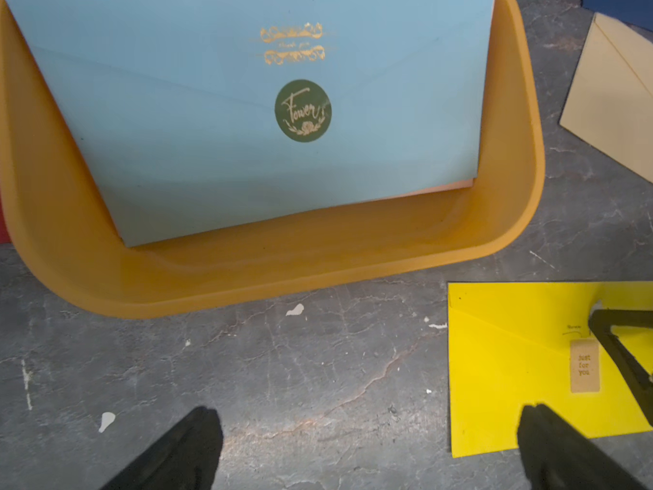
1. If you were aiming the camera, would you swing it right or left to put the light blue envelope dead centre?
left
2. If this photo were flipped left-to-right, on which side would the light blue envelope appear, left or right?
right
